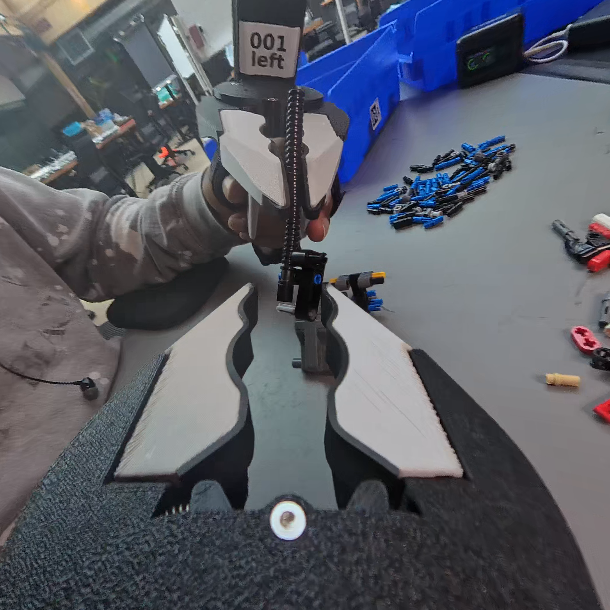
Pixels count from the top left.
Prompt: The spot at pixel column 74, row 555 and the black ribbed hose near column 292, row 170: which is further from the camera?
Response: black ribbed hose near column 292, row 170

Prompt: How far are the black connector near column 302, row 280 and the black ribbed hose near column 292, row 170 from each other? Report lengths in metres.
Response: 0.047

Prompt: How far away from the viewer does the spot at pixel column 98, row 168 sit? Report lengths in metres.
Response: 3.156

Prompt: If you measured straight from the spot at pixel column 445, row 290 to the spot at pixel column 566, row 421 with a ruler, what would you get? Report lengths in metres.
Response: 0.105

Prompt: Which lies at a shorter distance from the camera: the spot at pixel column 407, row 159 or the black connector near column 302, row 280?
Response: black connector near column 302, row 280

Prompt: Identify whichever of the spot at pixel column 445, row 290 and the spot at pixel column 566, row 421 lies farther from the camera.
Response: spot at pixel column 445, row 290

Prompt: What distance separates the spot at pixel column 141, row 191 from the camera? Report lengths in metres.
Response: 4.647

